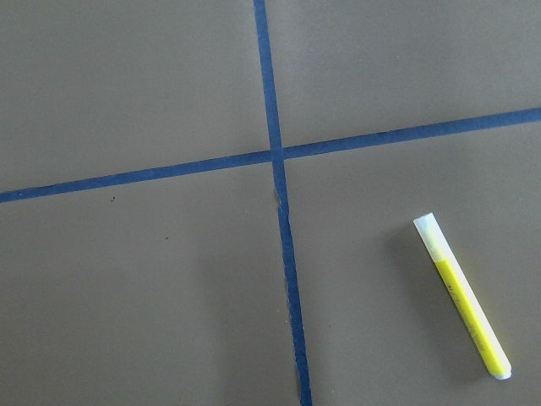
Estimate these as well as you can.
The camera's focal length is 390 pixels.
Q1. Next: overall length of the yellow pen.
[a] 7 centimetres [b] 13 centimetres
A1. b

